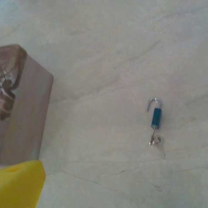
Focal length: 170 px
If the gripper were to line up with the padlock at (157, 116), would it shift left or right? right
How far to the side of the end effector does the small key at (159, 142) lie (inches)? right by 1.7 inches
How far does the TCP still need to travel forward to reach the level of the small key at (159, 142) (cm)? about 12.1 centimeters
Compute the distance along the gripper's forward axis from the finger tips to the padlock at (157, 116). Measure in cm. about 13.3 centimeters
